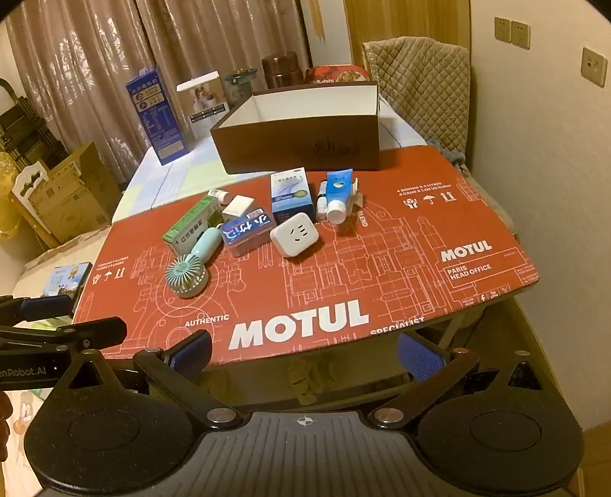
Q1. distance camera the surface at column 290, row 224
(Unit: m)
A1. 0.401 m

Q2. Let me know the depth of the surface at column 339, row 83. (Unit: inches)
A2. 24.1 in

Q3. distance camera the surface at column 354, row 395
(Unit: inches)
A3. 28.9 in

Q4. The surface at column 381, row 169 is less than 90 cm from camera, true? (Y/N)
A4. Y

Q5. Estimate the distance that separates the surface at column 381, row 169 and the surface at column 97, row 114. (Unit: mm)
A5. 1905 mm

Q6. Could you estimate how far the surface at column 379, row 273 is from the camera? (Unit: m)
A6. 0.378 m

